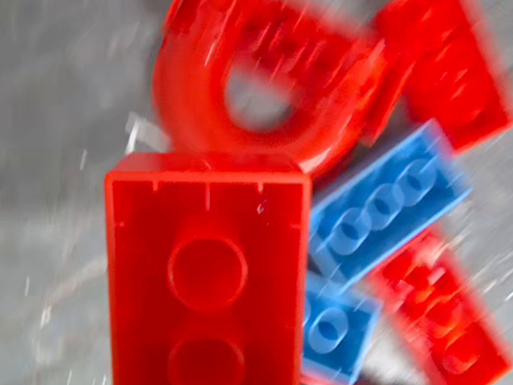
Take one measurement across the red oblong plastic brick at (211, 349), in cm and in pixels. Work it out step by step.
True size ≈ 3.1 cm
Endpoints: (112, 350), (299, 349)
Apparent size = √((299 - 112)² + (350 - 349)²) = 187 px
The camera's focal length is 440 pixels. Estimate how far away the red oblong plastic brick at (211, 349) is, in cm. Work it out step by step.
Depth = focal length · true size / apparent size = 440 · 3.1 / 187 = 7.3 cm
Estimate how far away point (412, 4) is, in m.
0.179
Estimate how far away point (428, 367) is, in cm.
18.0
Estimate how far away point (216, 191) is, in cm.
7.0
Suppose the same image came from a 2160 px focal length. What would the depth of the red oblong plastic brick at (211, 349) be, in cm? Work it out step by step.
Depth = focal length · true size / apparent size = 2160 · 3.1 / 187 = 35.8 cm
